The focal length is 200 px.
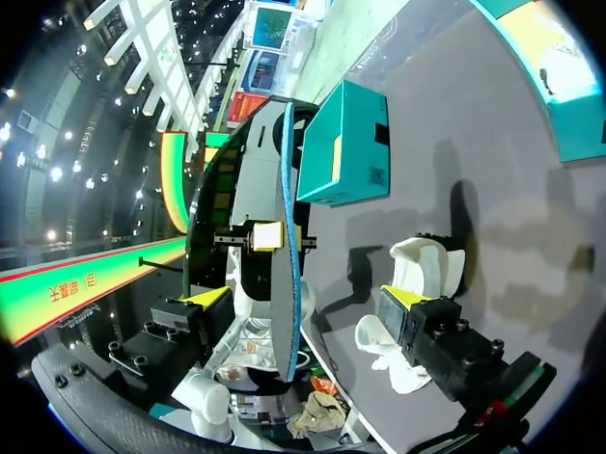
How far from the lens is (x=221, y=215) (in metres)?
2.582

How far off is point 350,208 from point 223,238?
1.576 ft

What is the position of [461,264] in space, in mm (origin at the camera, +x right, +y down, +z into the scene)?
(242, 61, 241)

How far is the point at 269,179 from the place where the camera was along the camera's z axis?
265.5 centimetres

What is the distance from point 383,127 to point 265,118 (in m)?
2.630

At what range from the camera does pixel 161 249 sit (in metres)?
5.659

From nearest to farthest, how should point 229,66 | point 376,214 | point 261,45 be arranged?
1. point 376,214
2. point 261,45
3. point 229,66

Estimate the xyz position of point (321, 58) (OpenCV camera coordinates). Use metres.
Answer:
(0.397, -3.698, 3.359)

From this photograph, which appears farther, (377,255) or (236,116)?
(236,116)

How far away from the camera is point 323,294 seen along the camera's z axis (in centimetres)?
77.6

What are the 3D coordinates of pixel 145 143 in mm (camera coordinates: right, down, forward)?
(-5140, -2629, 4749)

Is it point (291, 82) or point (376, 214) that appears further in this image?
point (291, 82)

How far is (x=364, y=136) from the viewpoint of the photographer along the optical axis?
438mm

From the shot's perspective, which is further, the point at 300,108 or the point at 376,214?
the point at 300,108

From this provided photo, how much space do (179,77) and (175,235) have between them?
5681mm

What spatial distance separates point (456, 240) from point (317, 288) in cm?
65.3

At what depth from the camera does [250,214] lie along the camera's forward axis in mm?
2598

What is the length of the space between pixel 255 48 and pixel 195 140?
387.1 cm

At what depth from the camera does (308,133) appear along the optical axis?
2.525 feet

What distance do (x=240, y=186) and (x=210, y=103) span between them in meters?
5.720

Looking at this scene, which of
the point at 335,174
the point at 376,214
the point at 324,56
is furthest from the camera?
the point at 324,56

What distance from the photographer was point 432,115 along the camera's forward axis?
311 mm

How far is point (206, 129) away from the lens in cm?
597.9
